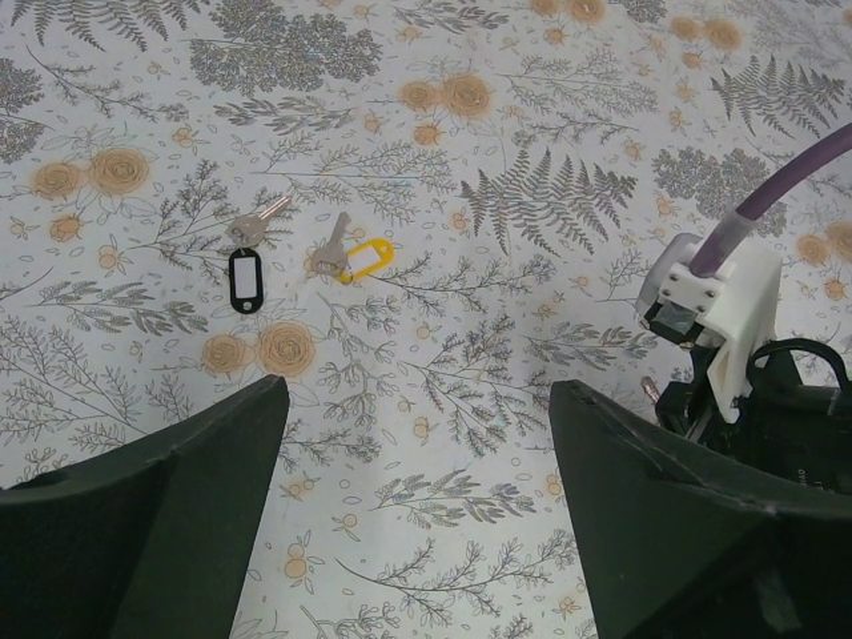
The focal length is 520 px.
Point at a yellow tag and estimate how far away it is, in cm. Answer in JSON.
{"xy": [370, 256], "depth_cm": 38.2}
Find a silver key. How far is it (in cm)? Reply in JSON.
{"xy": [329, 260], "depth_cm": 37.4}
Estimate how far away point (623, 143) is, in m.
0.452
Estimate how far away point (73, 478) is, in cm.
7.6
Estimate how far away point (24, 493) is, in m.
0.066
